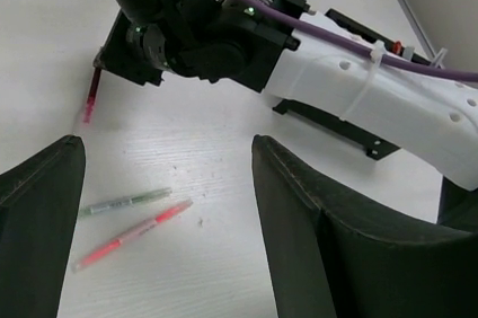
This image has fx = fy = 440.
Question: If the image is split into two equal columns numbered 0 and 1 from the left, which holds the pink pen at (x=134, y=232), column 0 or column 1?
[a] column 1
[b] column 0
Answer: b

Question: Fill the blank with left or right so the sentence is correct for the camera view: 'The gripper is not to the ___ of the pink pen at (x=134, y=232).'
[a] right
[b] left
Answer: b

